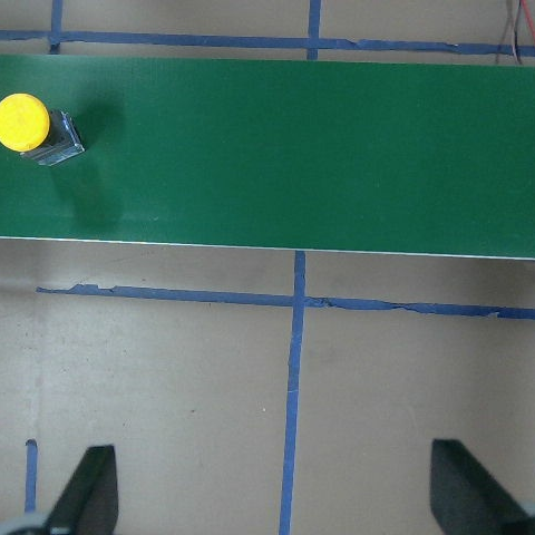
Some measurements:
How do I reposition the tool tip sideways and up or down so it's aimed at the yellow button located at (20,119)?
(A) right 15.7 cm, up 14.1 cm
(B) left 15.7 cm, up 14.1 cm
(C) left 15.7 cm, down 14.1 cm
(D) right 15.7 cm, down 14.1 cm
B
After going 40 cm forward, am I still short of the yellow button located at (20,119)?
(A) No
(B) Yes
A
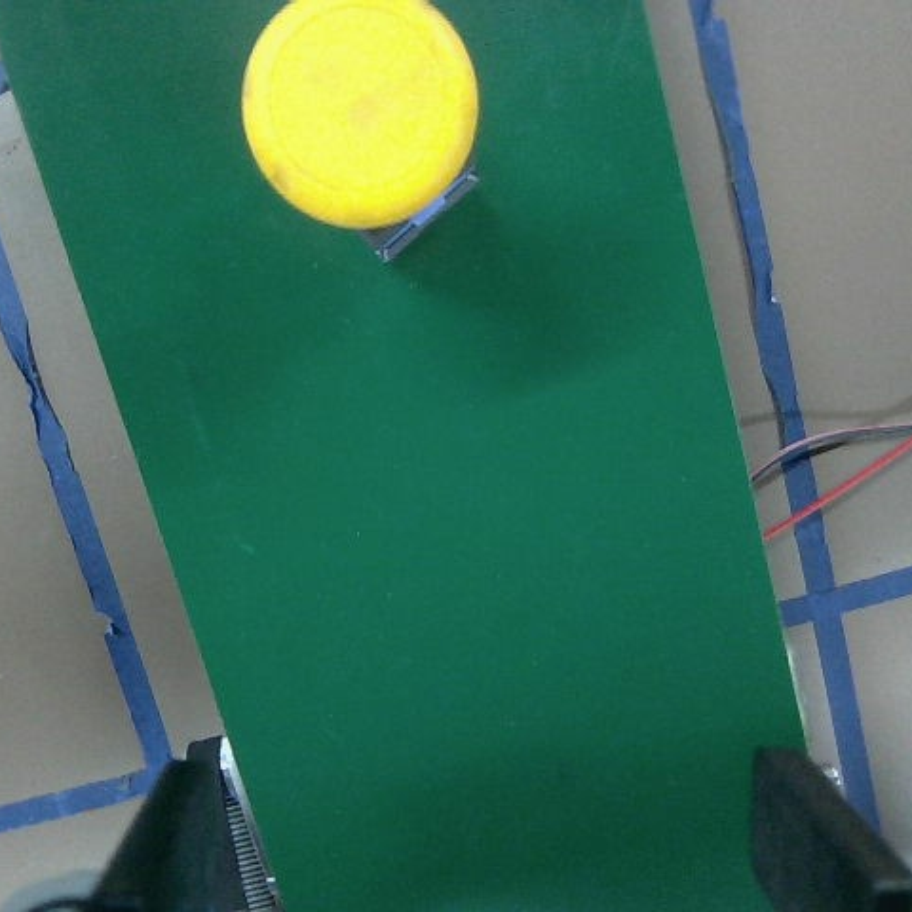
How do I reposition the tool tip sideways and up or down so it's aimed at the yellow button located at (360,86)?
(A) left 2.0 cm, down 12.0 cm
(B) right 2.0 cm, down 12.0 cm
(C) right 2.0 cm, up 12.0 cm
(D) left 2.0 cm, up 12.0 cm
D
